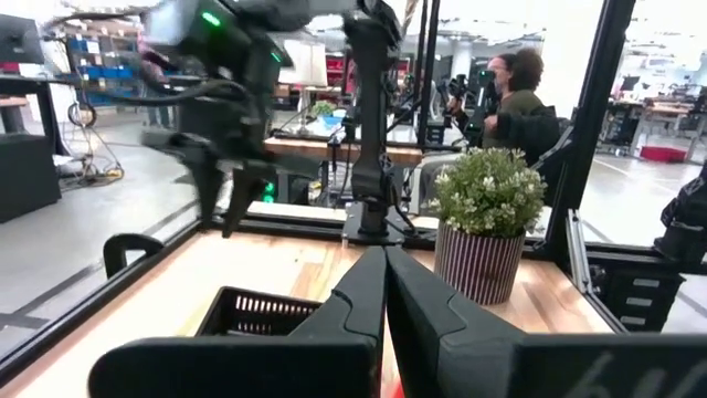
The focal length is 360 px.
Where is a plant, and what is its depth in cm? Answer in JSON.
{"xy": [487, 202], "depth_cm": 51.1}
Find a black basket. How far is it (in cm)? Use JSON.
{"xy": [246, 313], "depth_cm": 46.1}
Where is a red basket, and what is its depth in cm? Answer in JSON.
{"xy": [666, 155], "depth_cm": 466.2}
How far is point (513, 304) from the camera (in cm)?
56.5
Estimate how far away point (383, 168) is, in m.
0.671
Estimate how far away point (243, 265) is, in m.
0.630
